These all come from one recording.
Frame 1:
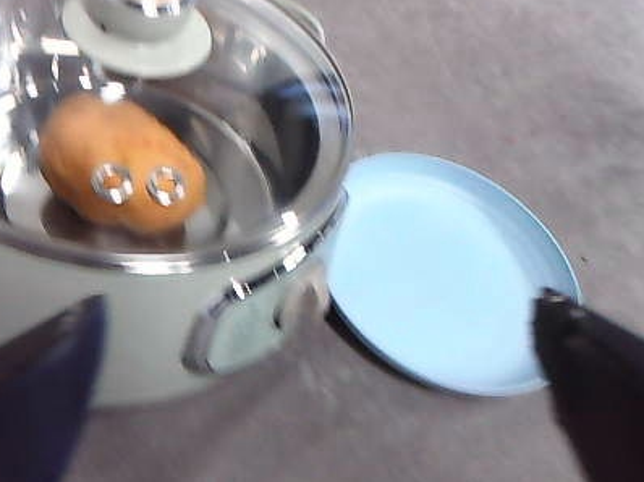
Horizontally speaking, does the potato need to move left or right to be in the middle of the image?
Right.
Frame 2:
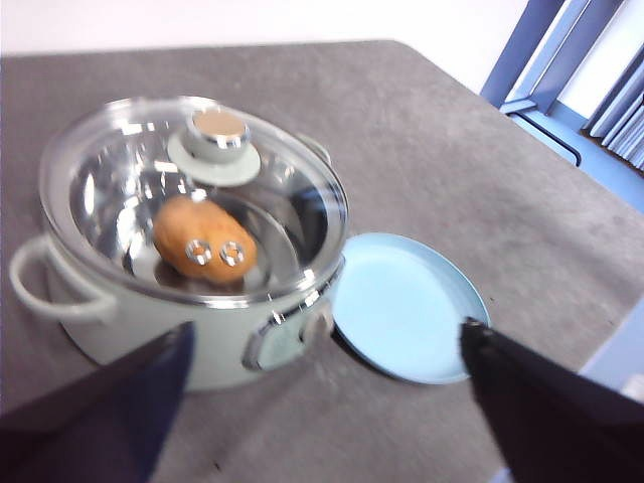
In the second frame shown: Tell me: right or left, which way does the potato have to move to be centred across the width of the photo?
Right.
